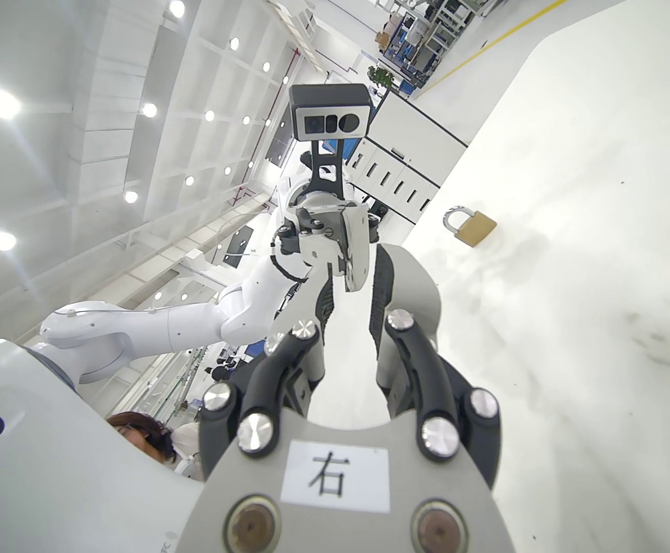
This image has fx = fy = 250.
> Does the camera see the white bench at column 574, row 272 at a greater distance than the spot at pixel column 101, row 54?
No.
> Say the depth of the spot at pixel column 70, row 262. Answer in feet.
10.2
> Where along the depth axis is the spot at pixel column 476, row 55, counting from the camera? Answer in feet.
9.9
